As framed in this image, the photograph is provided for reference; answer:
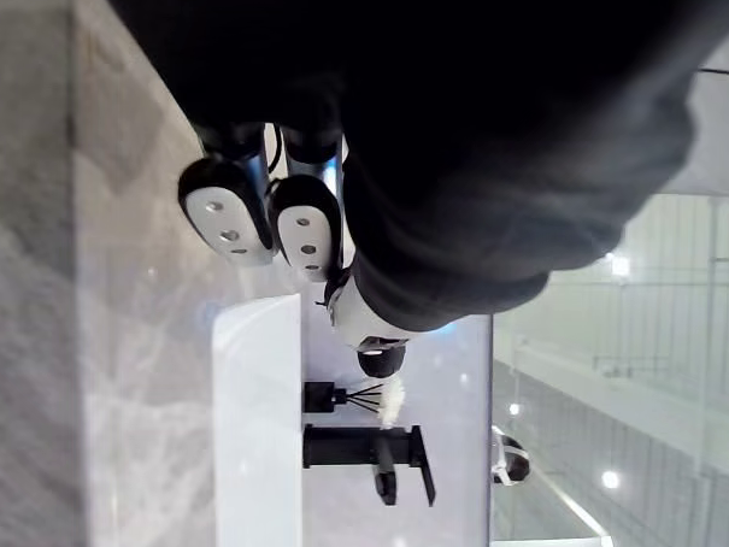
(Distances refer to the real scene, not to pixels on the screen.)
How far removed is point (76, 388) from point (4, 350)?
2.1cm

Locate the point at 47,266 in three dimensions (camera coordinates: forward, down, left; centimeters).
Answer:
(7.6, -0.1, 6.4)

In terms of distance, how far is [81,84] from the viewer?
3.33 inches

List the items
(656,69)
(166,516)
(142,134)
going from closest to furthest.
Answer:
(656,69)
(166,516)
(142,134)

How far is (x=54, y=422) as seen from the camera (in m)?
0.078

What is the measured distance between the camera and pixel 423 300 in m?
0.077

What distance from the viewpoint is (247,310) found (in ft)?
0.486

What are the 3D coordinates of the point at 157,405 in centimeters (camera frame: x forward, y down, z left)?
(9.8, 3.6, 5.6)

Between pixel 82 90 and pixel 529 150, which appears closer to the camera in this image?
pixel 529 150

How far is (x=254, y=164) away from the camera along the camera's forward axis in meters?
0.099

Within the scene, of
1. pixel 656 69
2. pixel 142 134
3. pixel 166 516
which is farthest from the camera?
pixel 142 134

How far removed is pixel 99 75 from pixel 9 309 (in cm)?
5.5

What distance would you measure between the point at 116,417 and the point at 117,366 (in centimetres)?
2.6

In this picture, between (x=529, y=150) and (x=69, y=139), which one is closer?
(x=529, y=150)

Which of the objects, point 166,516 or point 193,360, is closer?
point 166,516

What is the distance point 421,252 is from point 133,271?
2.87 inches

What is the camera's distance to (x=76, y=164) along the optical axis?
8.5 cm

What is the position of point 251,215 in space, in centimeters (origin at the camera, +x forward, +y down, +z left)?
(10.0, -1.6, 3.0)

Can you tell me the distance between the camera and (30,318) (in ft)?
0.245

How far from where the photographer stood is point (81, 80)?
8.4 cm

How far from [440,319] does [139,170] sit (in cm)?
8.9

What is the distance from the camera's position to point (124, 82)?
0.093m
